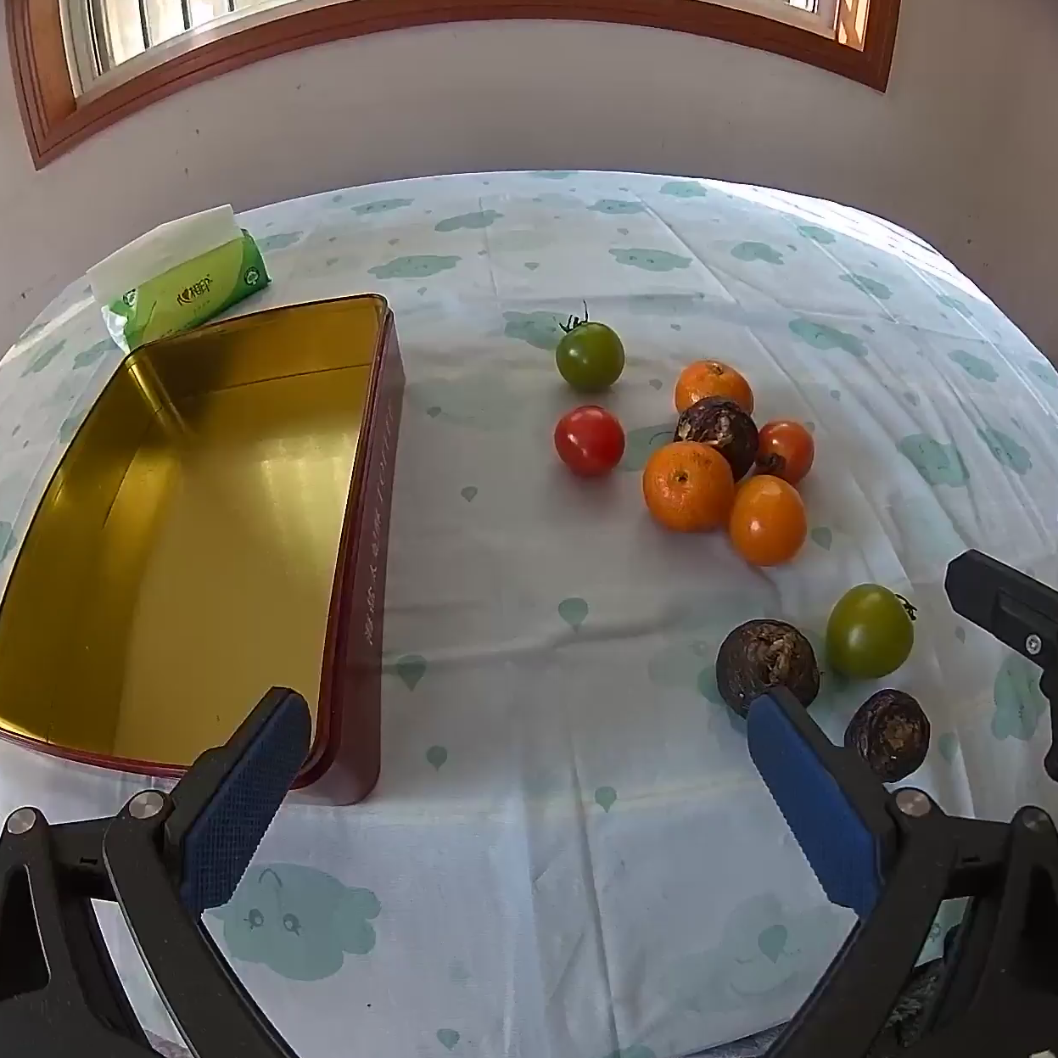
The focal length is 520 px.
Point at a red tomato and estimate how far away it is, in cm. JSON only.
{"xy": [590, 440], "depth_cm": 22.0}
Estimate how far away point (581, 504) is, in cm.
22.8
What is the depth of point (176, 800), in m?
0.06
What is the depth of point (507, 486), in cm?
23.4
